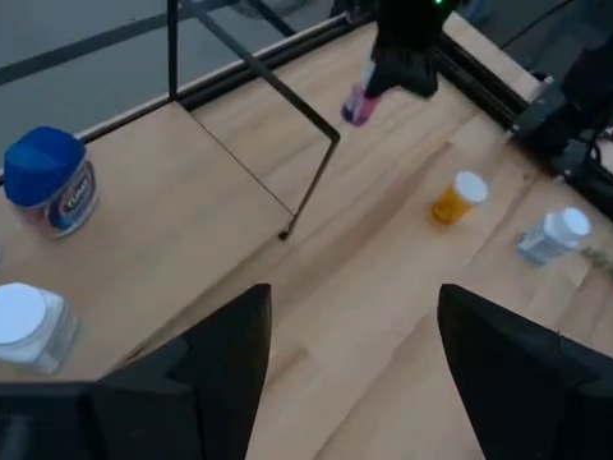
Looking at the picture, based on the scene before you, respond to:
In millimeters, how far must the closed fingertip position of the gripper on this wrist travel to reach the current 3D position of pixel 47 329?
262

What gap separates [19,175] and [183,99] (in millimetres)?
256

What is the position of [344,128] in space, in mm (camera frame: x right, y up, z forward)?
(54, 145, 592)

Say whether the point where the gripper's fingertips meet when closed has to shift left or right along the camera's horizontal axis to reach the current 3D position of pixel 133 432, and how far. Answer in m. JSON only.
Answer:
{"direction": "left", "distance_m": 0.032}

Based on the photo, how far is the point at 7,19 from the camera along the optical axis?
5.223 feet

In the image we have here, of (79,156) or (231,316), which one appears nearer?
(231,316)

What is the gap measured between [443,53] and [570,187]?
314 mm

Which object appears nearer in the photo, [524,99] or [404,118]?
[404,118]

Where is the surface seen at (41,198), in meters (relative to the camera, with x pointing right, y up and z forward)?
(-0.200, 0.024, 0.318)

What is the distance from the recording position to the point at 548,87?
0.664m

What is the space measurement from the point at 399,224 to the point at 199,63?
1492 millimetres

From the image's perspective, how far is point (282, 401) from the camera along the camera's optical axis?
0.402 meters

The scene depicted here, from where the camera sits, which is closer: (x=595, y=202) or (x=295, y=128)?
(x=295, y=128)

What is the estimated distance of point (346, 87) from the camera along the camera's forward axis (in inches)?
24.87

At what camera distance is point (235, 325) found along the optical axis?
0.259ft

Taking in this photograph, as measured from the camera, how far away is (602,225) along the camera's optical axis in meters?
0.635

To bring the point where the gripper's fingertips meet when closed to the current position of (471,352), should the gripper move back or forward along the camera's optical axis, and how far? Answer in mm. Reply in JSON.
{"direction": "back", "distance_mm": 24}

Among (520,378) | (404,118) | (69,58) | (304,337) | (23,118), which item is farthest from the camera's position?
(69,58)

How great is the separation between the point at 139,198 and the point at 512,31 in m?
2.526

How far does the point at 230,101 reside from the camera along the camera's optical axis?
0.561m

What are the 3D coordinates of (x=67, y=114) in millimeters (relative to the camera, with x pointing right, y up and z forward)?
(-838, 405, 1475)

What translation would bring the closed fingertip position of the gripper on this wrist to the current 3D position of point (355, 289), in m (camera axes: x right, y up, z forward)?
(0.043, -0.049, 0.369)

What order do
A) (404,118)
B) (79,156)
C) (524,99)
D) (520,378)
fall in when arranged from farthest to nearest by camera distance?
1. (524,99)
2. (404,118)
3. (79,156)
4. (520,378)

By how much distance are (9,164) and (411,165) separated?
468 millimetres

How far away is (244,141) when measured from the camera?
0.536 metres

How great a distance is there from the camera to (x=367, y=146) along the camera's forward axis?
586 millimetres

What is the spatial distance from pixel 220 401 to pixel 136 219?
0.369 metres
